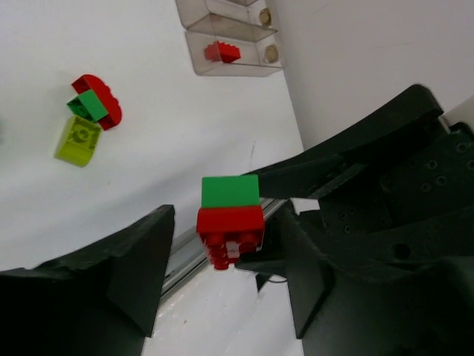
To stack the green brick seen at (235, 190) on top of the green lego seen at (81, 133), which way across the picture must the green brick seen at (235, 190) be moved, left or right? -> Left
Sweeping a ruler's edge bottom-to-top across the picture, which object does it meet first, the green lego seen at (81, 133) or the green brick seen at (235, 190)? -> The green brick
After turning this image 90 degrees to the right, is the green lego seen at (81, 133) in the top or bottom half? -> Top
